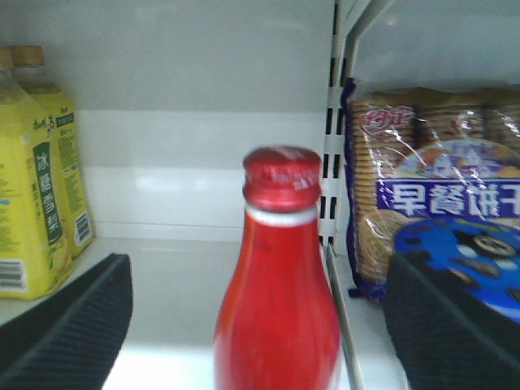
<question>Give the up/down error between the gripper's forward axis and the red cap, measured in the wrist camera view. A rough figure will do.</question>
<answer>3 centimetres up</answer>
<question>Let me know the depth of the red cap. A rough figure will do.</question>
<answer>13 centimetres</answer>
